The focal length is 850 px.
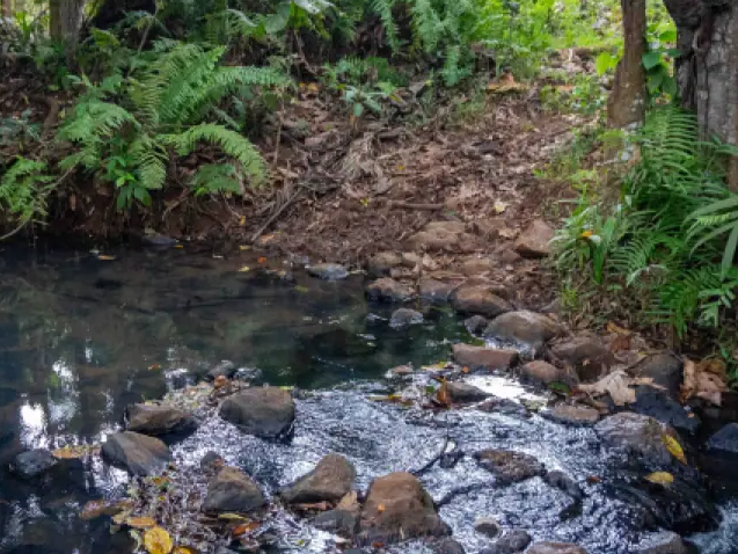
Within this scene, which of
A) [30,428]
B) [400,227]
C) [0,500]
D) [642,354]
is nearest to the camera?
[0,500]

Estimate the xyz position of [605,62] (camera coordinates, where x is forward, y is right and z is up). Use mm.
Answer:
(5566, 1455, 1351)

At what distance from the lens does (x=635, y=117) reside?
4.64 m

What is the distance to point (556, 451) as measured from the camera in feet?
11.3

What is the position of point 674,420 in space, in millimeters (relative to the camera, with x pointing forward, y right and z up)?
(3757, 1241, -588)

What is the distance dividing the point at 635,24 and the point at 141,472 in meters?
3.28

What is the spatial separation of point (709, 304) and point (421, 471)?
5.45 feet

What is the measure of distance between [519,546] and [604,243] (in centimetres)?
209

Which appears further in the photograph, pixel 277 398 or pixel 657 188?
pixel 657 188

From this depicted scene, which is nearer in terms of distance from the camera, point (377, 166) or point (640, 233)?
point (640, 233)

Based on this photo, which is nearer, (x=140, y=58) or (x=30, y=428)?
(x=30, y=428)

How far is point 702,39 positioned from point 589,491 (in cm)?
227

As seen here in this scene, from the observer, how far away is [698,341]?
4210 mm

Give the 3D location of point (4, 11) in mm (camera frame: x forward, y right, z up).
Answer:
(9331, -4253, 3118)

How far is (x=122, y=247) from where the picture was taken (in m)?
6.07

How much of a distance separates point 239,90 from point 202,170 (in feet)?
2.95

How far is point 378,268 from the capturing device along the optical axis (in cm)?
558

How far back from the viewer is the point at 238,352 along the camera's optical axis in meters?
4.34

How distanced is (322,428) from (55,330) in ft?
6.19

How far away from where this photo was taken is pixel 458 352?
4280mm

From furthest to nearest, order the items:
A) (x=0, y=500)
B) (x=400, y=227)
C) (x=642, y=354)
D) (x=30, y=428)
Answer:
(x=400, y=227), (x=642, y=354), (x=30, y=428), (x=0, y=500)

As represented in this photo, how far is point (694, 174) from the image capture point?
13.8ft

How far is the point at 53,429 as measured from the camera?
3.42 metres
